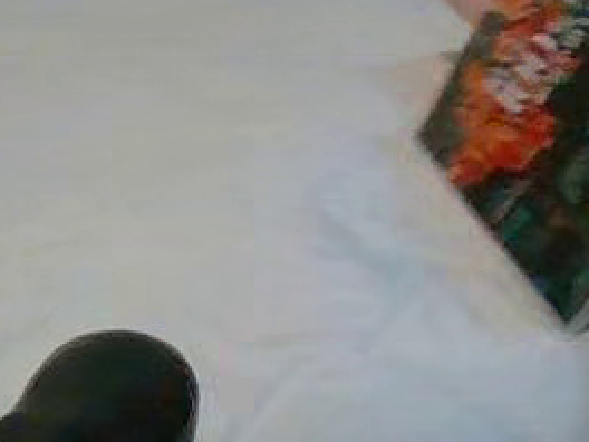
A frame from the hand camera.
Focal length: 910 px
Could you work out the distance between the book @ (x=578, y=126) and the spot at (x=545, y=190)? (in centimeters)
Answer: 3.5
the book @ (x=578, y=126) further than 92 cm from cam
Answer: no
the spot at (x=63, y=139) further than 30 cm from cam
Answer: yes
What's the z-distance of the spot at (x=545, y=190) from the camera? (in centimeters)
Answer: 44.3
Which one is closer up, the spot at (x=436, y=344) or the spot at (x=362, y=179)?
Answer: spot at (x=436, y=344)
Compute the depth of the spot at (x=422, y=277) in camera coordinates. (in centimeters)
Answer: 45.3
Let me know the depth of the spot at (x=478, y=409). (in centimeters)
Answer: 38.3
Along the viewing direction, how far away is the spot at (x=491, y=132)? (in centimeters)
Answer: 49.8
